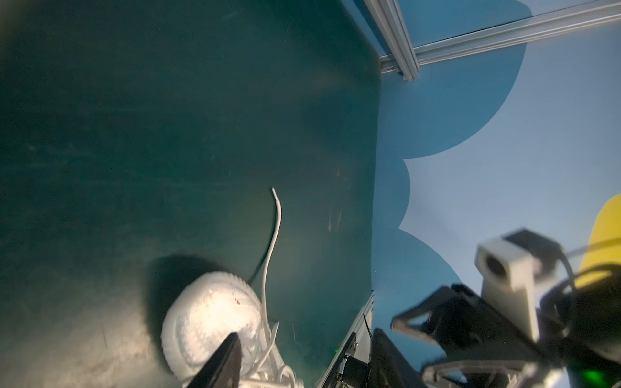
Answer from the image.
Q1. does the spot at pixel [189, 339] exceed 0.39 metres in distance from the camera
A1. no

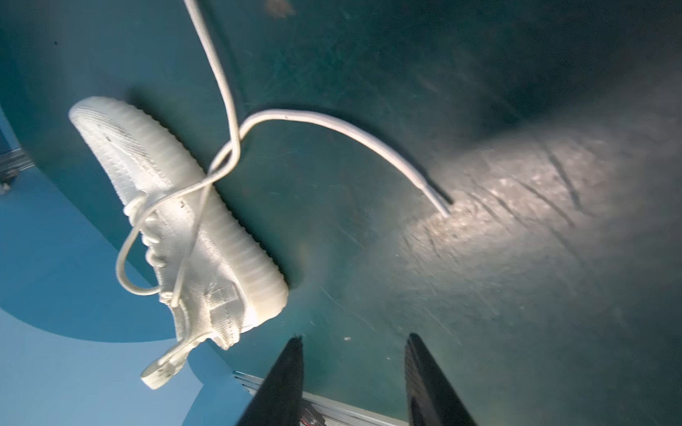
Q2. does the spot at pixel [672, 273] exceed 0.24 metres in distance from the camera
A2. no

